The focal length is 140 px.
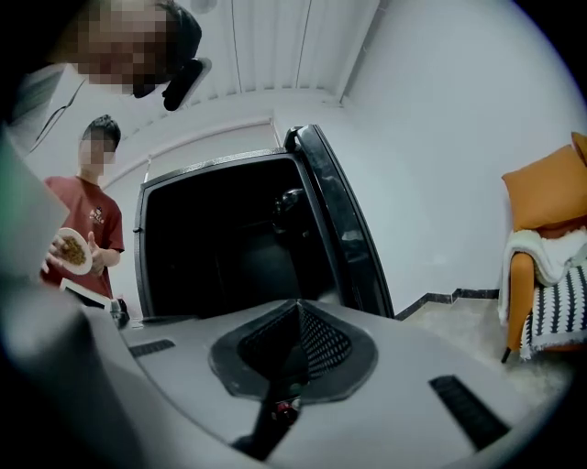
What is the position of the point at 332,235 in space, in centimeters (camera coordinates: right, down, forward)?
(5.5, 0.4, 20.6)

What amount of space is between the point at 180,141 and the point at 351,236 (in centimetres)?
216.4

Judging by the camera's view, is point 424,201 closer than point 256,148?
Yes

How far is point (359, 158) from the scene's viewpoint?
1.258 metres

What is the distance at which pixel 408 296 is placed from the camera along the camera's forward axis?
39.23 inches

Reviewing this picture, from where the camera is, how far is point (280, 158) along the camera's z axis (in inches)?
9.82

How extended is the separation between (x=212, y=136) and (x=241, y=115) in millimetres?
444

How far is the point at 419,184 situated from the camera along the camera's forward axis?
3.242 feet

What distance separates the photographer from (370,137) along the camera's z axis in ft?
4.431

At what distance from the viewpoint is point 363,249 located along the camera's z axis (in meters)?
0.176

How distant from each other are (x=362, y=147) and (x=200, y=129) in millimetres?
1925

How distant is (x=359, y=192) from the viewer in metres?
1.150

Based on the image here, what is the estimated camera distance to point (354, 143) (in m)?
1.311

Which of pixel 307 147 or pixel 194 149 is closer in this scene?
pixel 307 147

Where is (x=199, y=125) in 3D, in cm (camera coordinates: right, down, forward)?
(-115.8, -129.4, 122.8)

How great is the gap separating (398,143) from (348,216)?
1547 millimetres

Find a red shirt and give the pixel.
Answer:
(86, 220)

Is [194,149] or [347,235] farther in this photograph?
[194,149]
